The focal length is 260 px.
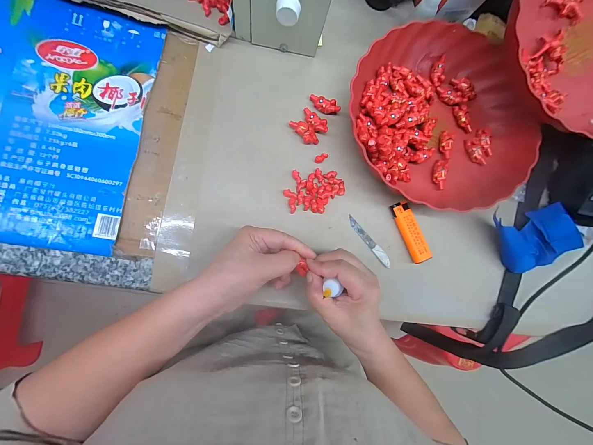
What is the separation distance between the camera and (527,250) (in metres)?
0.344

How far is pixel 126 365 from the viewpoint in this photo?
0.744 ft

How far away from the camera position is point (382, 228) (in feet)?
1.111

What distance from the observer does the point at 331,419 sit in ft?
0.673

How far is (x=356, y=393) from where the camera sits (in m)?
0.231

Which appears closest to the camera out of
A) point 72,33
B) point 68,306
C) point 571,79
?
point 72,33

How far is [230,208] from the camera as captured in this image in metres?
0.314

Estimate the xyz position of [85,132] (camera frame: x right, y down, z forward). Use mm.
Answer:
(-240, -102, 296)

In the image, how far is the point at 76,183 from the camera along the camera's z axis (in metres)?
0.287

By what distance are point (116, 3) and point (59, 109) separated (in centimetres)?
13.7

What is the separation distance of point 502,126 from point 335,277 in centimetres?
31.6

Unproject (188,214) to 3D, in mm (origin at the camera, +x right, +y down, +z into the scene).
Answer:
(-126, -9, 302)

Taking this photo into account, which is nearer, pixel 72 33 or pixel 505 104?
pixel 72 33

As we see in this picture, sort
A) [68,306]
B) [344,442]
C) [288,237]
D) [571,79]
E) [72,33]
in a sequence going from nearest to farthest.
[344,442]
[288,237]
[72,33]
[571,79]
[68,306]

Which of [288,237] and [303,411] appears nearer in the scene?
[303,411]

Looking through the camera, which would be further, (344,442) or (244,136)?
(244,136)

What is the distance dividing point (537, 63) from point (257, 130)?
0.345 meters

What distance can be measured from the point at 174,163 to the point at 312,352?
281mm

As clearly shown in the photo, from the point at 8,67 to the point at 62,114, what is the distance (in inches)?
3.02

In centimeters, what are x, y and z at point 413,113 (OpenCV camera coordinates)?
(14.8, -13.8, 33.1)

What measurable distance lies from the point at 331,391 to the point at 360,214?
7.80 inches

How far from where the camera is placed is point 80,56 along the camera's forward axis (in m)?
0.305

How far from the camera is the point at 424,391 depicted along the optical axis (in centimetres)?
30.7
